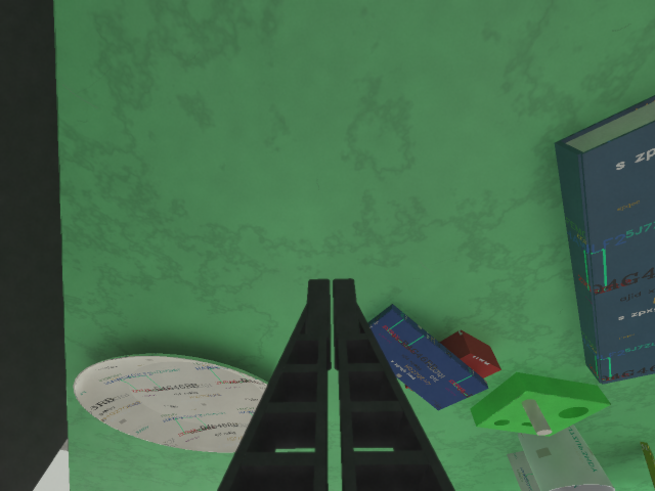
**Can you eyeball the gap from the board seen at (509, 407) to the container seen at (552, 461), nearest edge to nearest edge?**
1.1 centimetres

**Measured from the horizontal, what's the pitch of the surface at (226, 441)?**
25 degrees

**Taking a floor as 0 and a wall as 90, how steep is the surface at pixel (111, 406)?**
24 degrees

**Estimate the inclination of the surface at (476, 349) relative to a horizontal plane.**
89 degrees

